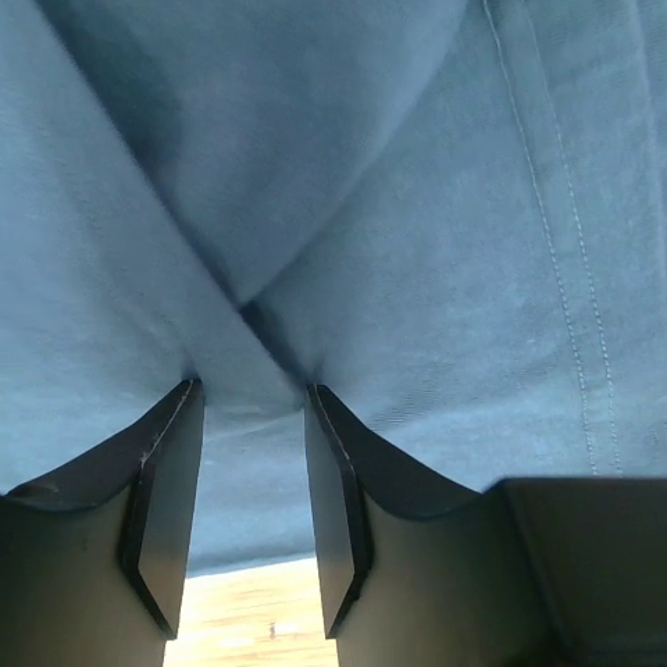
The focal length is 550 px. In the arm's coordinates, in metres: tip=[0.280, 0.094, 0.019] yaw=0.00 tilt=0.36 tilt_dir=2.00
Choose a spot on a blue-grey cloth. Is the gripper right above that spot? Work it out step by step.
Blue-grey cloth: at (412, 204)
Spot straight below the gripper: (250, 396)
Offset right in the picture ≈ 0.036 m
Offset up in the picture ≈ 0.055 m
Picture right, in the arm's axes = (cos(yaw), sin(yaw)) = (cos(0.00), sin(0.00)) = (1.000, 0.000)
Picture up, in the arm's axes = (-sin(yaw), cos(yaw)) = (0.000, 1.000)
Move = offset right × picture right + offset up × picture up = 0.036 × (1.000, 0.000) + 0.055 × (0.000, 1.000) = (0.036, 0.055) m
Goal = tip + move = (0.280, 0.094) + (0.036, 0.055) = (0.316, 0.149) m
Distance to move = √(0.036² + 0.055²) = 0.066 m
Lined up (within 0.02 m)? 0.066 ≥ 0.02, so no
